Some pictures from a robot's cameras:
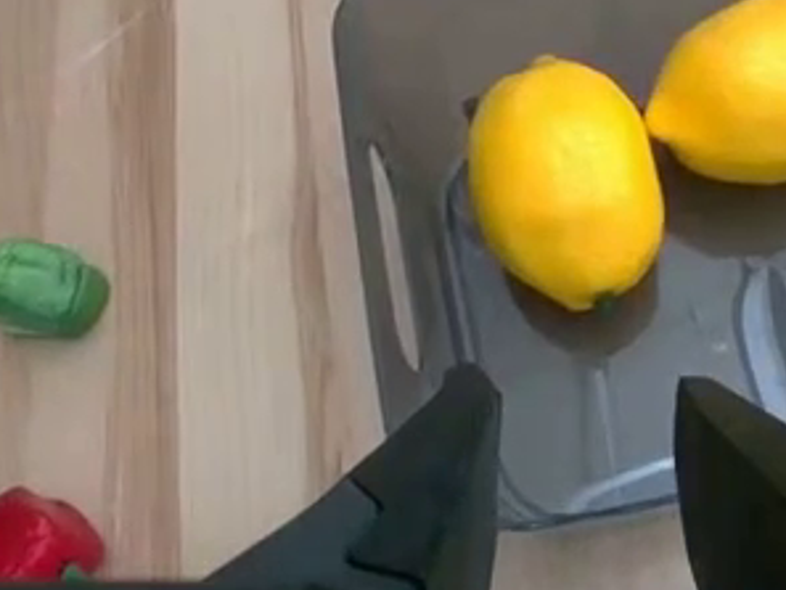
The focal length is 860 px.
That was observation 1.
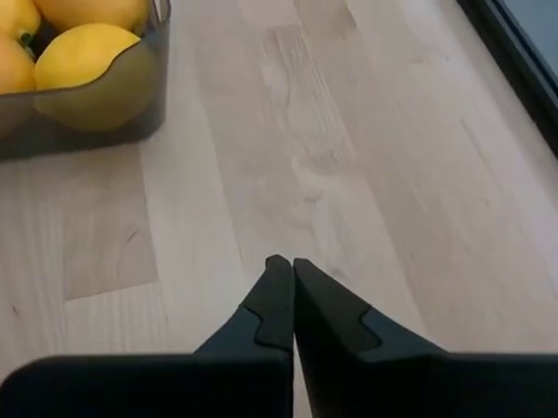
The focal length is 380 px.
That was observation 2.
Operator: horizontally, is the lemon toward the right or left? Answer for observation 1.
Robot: right
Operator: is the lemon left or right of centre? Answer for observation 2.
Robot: left
